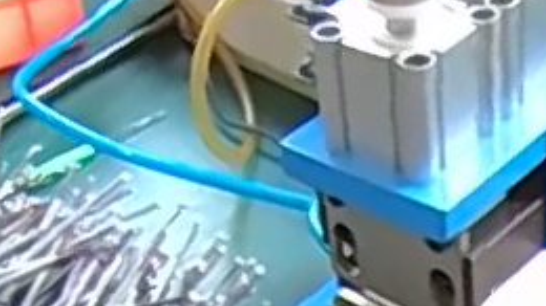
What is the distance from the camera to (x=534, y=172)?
48.0 cm

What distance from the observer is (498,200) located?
1.511 ft

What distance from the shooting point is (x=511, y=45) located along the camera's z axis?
1.533 feet

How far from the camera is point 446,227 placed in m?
0.440

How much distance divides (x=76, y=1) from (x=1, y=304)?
0.322 metres

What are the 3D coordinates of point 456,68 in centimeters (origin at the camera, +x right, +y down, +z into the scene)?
(6.6, -3.1, 44.1)

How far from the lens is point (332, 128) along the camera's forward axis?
1.531 ft

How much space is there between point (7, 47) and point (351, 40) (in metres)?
0.410

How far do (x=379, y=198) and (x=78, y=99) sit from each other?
37.4 centimetres

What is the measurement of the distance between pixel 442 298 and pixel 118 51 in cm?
39.8

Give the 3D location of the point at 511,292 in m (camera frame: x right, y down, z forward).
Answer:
(0.095, 0.055, 0.492)

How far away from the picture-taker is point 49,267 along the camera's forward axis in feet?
1.824

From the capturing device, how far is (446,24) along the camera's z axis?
45.1 centimetres

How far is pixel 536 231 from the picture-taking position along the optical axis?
0.499m

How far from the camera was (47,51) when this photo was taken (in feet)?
2.570

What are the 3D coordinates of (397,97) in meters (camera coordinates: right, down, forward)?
(0.045, -0.020, 0.440)
